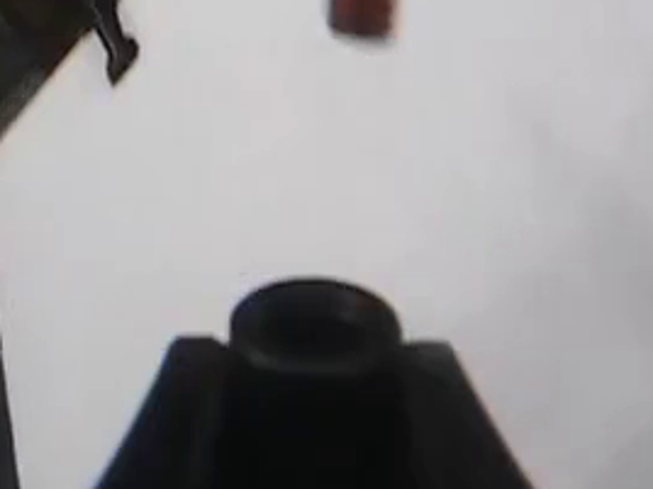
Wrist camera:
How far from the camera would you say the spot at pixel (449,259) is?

It's roughly 381 millimeters from the lens.

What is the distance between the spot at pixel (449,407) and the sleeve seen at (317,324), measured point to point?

roughly 15 millimeters

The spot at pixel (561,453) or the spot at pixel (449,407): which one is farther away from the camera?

The spot at pixel (561,453) is farther.

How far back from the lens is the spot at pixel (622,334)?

Depth: 332 millimeters.

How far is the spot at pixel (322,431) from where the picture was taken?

It's 105 millimeters away.

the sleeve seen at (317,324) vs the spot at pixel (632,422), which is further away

The spot at pixel (632,422) is the farther one.

